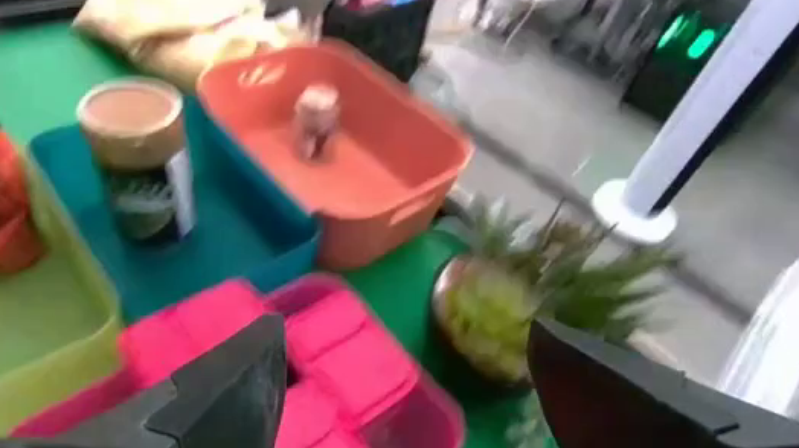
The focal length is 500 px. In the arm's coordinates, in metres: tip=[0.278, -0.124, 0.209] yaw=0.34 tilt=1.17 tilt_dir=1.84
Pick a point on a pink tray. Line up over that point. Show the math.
Pink tray: at (331, 409)
Spot straight below the gripper: below the picture
Offset right in the picture ≈ -0.007 m
Offset up in the picture ≈ 0.045 m
Picture right, in the arm's axes = (cos(yaw), sin(yaw)) = (cos(0.34), sin(0.34)) = (0.943, 0.333)
Picture up, in the arm's axes = (-sin(yaw), cos(yaw)) = (-0.333, 0.943)
Move = offset right · picture right + offset up · picture up = -0.007 · (0.943, 0.333) + 0.045 · (-0.333, 0.943) = (-0.022, 0.040) m
Target = tip + move = (0.278, -0.124) + (-0.022, 0.040) = (0.256, -0.084) m
Length of the move = √((-0.022)² + 0.040²) = 0.046 m
Lined up to begin with (within 0.02 m)? 0.046 ≥ 0.02, so no
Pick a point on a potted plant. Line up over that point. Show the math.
Potted plant: at (520, 300)
Spot straight below the gripper: below the picture
Offset right in the picture ≈ 0.102 m
Offset up in the picture ≈ 0.126 m
Picture right, in the arm's axes = (cos(yaw), sin(yaw)) = (cos(0.34), sin(0.34)) = (0.943, 0.333)
Picture up, in the arm's axes = (-sin(yaw), cos(yaw)) = (-0.333, 0.943)
Move = offset right · picture right + offset up · picture up = 0.102 · (0.943, 0.333) + 0.126 · (-0.333, 0.943) = (0.054, 0.153) m
Target = tip + move = (0.278, -0.124) + (0.054, 0.153) = (0.332, 0.029) m
Length of the move = √(0.054² + 0.153²) = 0.162 m
Lined up to begin with (within 0.02 m)? 0.162 ≥ 0.02, so no
